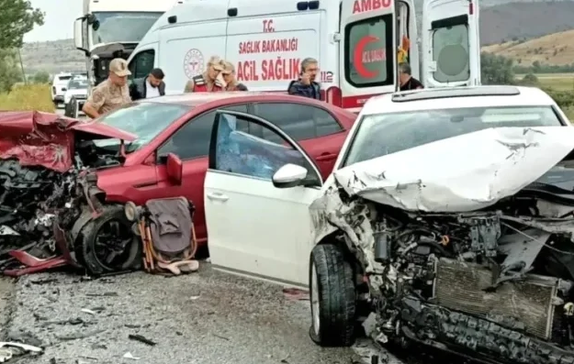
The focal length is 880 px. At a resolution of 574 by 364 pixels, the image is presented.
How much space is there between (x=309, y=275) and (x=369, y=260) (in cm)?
85

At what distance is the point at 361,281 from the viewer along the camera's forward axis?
529 centimetres

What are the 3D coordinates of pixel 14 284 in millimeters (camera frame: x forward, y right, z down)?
(7543, -2361, 891)

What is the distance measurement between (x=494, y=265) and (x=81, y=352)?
8.80 feet

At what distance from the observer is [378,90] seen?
11.9 m

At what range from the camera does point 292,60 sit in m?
13.0

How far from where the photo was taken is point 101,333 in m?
5.98

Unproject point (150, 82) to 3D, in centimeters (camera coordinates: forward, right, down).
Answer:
(1328, -208, -152)

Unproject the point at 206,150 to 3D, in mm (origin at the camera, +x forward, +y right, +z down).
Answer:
(8407, -775, -299)

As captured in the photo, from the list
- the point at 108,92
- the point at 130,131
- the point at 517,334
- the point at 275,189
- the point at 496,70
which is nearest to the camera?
the point at 517,334

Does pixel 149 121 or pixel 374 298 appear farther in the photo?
pixel 149 121

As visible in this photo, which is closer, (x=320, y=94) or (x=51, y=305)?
(x=51, y=305)

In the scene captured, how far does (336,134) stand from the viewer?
30.3 ft

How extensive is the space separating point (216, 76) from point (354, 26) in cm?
206

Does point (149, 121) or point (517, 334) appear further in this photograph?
point (149, 121)

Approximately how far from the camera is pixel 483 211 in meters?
4.55

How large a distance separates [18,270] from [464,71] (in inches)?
269

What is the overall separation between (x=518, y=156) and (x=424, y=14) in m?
8.17

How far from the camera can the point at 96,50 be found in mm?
18723

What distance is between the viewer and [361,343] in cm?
555

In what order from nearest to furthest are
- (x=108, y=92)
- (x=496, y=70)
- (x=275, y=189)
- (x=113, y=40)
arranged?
(x=275, y=189) → (x=108, y=92) → (x=113, y=40) → (x=496, y=70)

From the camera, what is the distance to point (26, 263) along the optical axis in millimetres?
7722

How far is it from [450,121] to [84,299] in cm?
314
